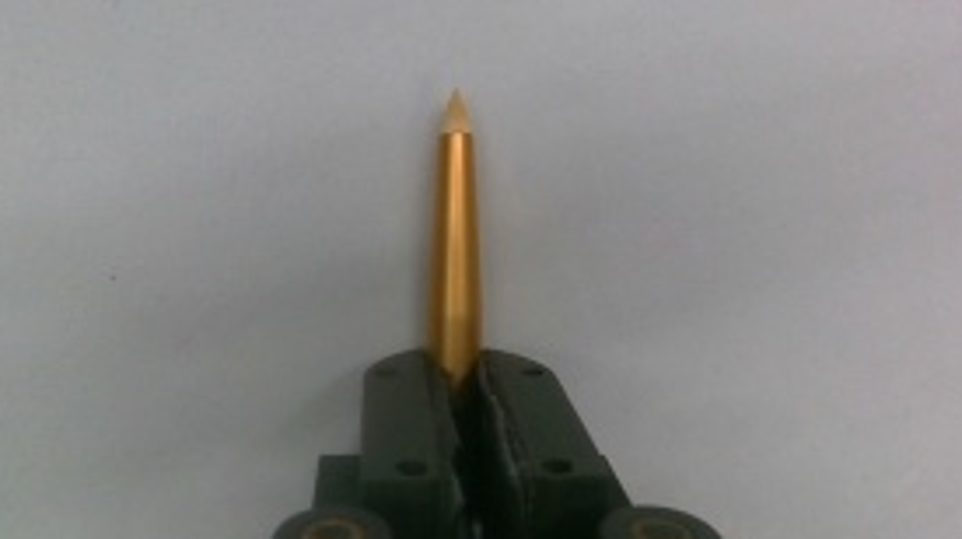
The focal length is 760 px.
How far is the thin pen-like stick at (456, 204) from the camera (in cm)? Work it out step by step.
Real span ≈ 3.8 cm
Opposite edges: (456, 92), (456, 386)
Apparent span = 386 − 92 = 294 px
Distance = focal length × real span / apparent span = 760 × 3.8 / 294 = 9.8 cm
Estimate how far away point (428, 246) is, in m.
0.101
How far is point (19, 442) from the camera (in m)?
0.101
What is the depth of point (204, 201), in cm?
9.8
